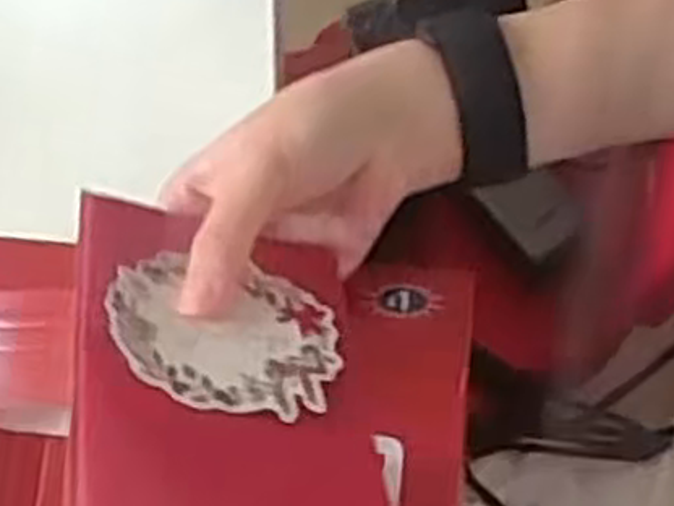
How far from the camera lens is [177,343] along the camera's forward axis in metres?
0.349

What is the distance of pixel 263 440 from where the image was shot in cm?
33.2

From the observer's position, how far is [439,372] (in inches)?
16.32

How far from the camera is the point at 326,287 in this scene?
0.421 metres

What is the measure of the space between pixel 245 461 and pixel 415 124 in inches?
5.70

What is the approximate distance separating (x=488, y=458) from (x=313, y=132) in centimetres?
25.4

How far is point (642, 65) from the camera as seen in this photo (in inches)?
17.19

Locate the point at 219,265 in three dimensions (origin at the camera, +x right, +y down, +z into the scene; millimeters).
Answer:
(-36, 4, 363)

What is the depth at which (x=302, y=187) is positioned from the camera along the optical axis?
386 mm

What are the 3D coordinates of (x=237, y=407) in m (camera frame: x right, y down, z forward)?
(-0.028, 0.044, 0.336)

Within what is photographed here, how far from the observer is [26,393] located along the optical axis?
411 millimetres

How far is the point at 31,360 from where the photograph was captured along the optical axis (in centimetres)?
41.4

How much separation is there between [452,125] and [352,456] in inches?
5.41

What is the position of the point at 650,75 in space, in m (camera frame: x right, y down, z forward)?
(0.116, -0.065, 0.437)

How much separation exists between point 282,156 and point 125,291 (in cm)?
6.6

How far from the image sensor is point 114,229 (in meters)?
0.392

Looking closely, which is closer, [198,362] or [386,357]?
[198,362]

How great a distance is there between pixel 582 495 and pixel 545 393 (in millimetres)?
154

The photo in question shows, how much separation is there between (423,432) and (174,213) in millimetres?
112
